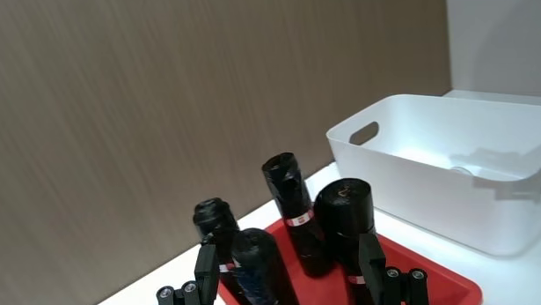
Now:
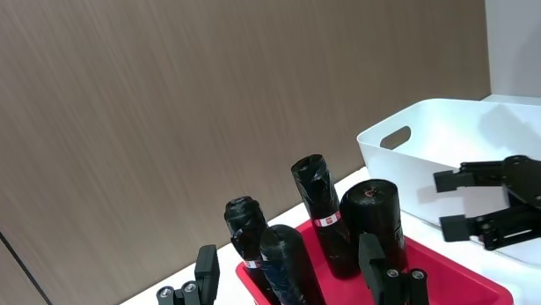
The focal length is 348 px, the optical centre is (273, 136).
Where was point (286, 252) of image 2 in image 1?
[259, 258]
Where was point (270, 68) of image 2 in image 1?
[238, 63]
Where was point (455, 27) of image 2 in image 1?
[419, 24]
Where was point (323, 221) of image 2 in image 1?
[295, 221]
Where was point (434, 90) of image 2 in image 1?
[398, 85]
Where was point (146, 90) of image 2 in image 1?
[105, 86]
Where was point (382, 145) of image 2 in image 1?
[351, 141]
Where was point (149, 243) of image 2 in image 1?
[112, 249]
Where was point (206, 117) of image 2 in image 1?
[171, 115]
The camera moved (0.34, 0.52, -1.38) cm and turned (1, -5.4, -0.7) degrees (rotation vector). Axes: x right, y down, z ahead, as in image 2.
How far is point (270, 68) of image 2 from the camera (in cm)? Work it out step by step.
Same point in image 1: (238, 63)
Lens distortion: small
Corrected for the turn = (238, 63) rotated by (-1, 5.4, 0.7) degrees = (272, 69)
Parallax in x = 272 - 270 = 2 px, too small to triangulate
Depth ~ 58.0 cm
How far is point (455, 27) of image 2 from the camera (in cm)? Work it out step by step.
Same point in image 1: (419, 24)
Lens distortion: small
Corrected for the turn = (419, 24) rotated by (-1, 5.4, 0.7) degrees = (460, 28)
Parallax in x = 460 - 455 = 5 px, too small to triangulate
Depth ~ 75.2 cm
